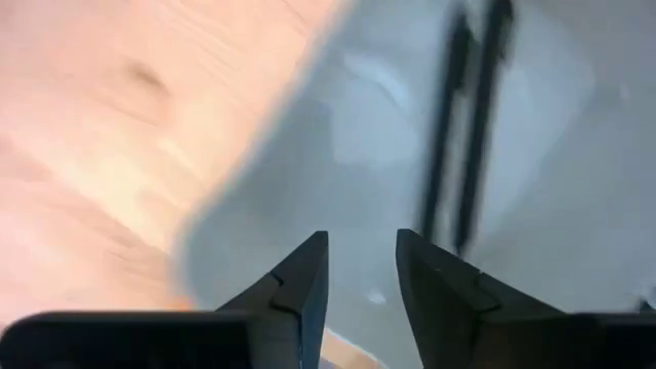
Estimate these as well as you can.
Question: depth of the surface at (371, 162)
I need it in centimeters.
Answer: That's 18.4 centimeters.

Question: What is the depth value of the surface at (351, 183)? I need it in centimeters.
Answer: Roughly 18.6 centimeters from the viewpoint.

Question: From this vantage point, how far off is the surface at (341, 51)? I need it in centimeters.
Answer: 17.6 centimeters.

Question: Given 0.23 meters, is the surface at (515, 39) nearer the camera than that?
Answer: yes

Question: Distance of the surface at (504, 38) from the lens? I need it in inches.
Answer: I'd estimate 7.0 inches.

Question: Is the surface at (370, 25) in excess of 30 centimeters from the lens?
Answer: no

